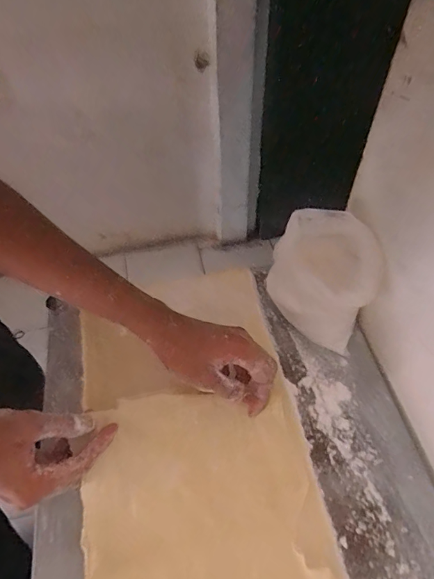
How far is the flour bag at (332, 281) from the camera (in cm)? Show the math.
Opposite edges: (354, 216), (295, 328)
Physical size ≈ 14.5 cm
Size in the image = √((354 − 295)² + (328 − 216)²) = 127 px
Focal length ≈ 390 px
Depth = focal length × physical size / size in the image = 390 × 14.5 / 127 = 44.5 cm
